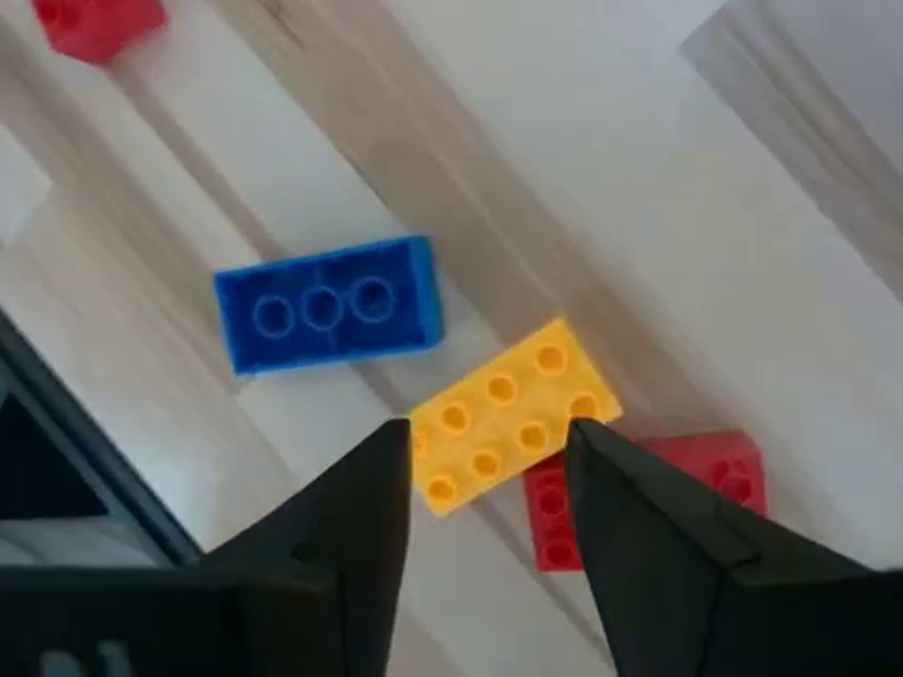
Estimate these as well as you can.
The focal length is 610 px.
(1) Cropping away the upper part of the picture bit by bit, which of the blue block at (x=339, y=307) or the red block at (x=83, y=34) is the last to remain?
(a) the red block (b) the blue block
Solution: b
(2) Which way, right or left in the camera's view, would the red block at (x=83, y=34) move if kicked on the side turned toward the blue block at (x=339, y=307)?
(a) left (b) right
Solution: a
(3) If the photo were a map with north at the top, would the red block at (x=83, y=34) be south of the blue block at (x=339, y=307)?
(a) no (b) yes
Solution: a
